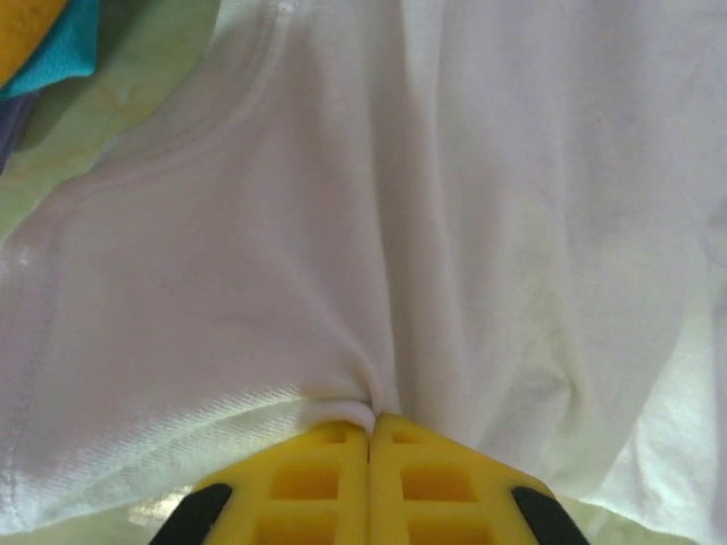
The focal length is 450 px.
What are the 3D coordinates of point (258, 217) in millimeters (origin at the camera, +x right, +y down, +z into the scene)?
(-34, -17, 143)

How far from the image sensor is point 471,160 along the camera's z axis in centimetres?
18.6

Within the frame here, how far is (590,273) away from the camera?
20.3 cm

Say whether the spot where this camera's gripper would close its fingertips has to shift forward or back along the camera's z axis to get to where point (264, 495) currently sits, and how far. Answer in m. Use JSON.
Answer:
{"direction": "back", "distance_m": 0.032}

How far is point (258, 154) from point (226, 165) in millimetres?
12

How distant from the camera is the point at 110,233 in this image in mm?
136

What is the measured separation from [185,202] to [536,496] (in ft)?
0.434

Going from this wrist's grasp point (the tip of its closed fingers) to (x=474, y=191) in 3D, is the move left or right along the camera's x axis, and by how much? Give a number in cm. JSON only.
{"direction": "right", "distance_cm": 4.5}

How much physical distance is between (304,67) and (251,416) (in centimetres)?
12.0

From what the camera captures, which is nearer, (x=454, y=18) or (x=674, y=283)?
(x=454, y=18)

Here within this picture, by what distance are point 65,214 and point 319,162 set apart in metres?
0.082

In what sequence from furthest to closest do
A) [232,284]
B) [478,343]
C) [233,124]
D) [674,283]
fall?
[674,283] > [478,343] > [233,124] > [232,284]

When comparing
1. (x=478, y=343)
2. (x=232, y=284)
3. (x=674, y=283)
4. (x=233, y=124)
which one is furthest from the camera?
(x=674, y=283)

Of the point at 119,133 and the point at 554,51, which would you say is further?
the point at 554,51

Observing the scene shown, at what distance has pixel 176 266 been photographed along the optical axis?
135 mm

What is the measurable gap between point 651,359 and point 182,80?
0.226 m

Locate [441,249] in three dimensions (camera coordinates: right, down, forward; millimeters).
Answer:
(30, -9, 175)

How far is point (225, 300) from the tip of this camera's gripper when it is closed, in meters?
0.057

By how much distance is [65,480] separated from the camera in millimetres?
106

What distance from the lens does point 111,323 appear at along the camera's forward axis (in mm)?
127

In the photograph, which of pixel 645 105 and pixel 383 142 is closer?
pixel 383 142

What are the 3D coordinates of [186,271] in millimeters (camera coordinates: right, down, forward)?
(-53, 0, 134)

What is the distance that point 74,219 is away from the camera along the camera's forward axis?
0.135m

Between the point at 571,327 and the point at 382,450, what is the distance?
14.9 cm

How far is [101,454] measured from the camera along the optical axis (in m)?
0.106

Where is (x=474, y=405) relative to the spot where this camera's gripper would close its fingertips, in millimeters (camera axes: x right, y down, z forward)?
(44, 25, 86)

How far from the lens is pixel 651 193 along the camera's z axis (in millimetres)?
205
